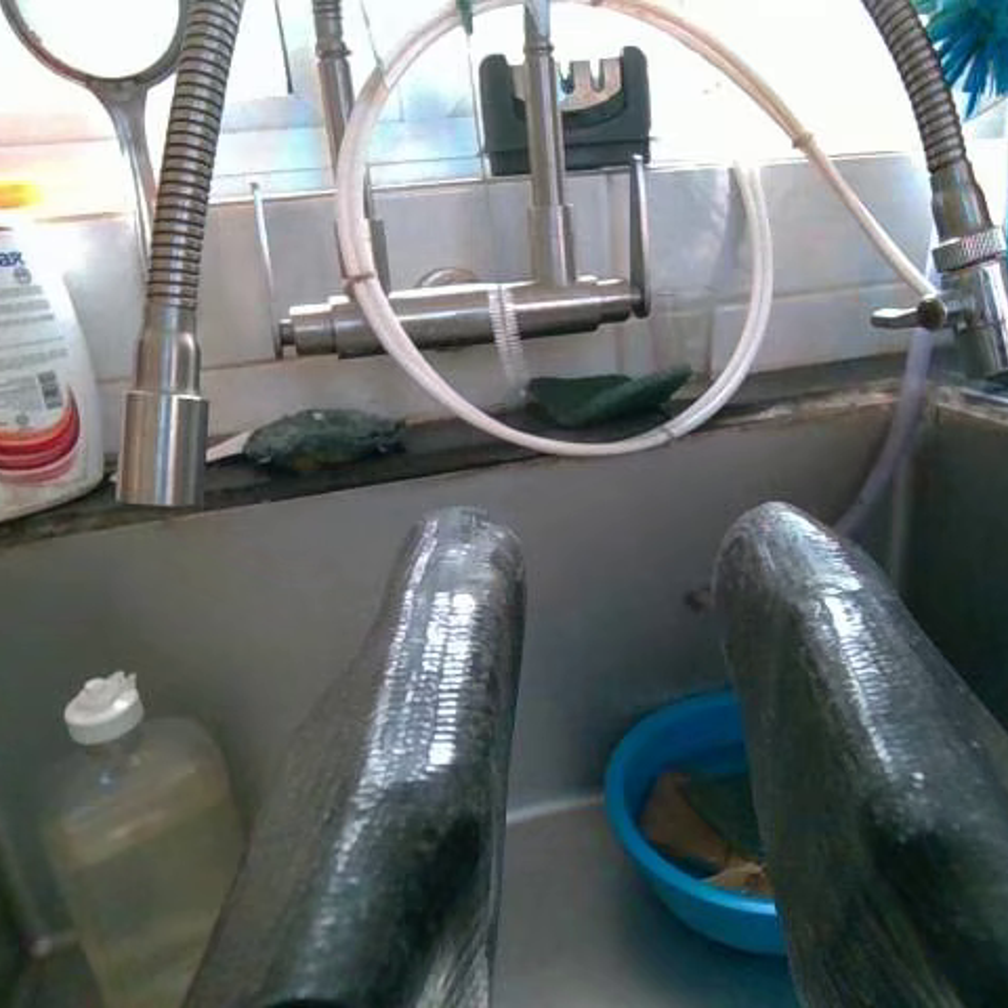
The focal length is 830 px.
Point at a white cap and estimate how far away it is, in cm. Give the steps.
Position in the image: (106, 712)
Edge pixels: (66, 719), (139, 699)
Size in pixels = √((139 − 66)² + (719 − 699)²) = 76 px
Actual size ≈ 3.0 cm
Depth = focal length × actual size ÷ size in pixels = 830 × 3.0 ÷ 76 = 32.8 cm
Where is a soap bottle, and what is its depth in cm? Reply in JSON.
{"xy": [143, 841], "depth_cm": 34.5}
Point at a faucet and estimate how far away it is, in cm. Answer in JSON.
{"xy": [998, 316], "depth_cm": 29.5}
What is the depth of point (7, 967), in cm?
37.9
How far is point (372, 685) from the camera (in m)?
0.07
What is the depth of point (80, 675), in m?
0.38
